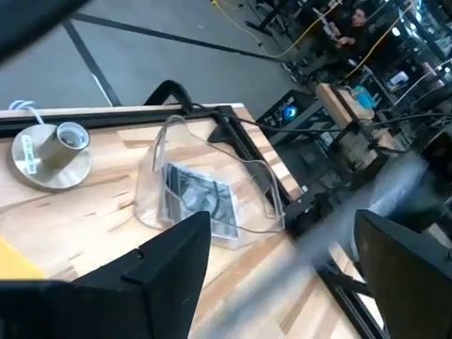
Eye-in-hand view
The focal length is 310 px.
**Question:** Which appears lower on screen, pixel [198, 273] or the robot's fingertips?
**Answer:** pixel [198, 273]

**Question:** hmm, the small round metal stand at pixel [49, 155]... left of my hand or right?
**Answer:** left

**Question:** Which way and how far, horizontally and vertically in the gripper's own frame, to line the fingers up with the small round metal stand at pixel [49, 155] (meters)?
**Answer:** 0.277 m to the left, 0.056 m down

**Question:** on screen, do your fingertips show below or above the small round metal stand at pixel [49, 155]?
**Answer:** below

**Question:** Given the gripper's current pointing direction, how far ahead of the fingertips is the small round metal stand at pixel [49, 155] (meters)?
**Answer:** 0.273 m

